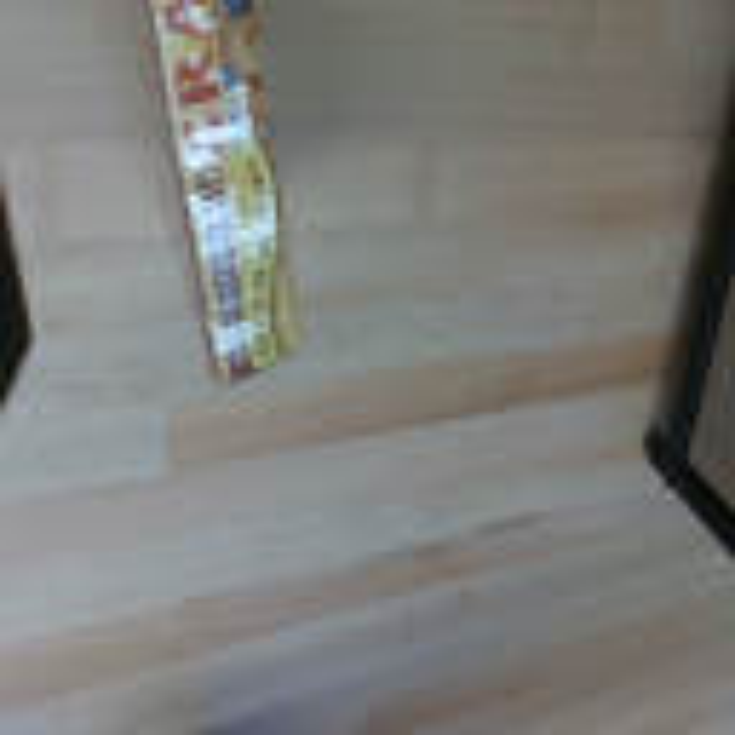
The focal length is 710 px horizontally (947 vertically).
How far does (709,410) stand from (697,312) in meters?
0.057

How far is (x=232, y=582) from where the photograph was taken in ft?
1.556

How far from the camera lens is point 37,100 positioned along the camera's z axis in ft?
1.119

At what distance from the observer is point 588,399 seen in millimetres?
546

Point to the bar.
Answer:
(226, 180)

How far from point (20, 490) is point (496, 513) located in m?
0.330

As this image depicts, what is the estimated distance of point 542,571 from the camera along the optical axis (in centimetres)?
59.0

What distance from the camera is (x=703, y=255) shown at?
0.542m

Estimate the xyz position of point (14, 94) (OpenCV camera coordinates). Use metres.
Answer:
(-0.167, -0.095, 0.337)

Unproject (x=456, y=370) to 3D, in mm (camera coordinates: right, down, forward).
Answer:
(61, 2, 488)

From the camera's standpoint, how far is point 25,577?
0.417 meters

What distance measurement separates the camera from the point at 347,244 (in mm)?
426

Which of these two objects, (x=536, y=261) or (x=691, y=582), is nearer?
(x=536, y=261)

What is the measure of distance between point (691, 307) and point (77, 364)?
0.442 m

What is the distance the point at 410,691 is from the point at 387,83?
0.362 m

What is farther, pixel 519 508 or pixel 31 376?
pixel 519 508

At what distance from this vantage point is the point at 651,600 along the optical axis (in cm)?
65.9

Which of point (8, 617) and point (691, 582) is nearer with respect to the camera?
point (8, 617)
